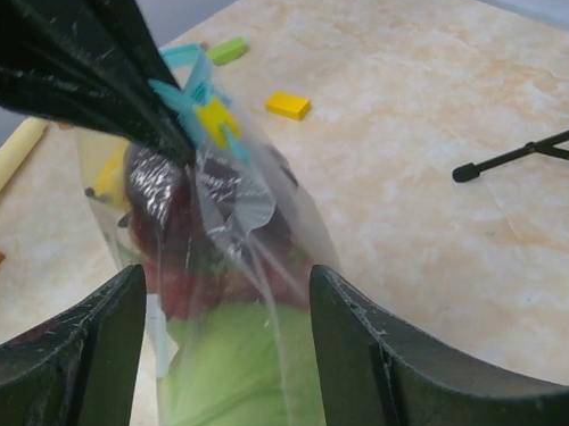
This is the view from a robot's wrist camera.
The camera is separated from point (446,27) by sixty-two centimetres.
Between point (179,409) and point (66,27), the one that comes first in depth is point (66,27).
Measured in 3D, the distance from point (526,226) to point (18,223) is fifty-five centimetres.
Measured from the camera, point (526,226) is forty-three centimetres away.
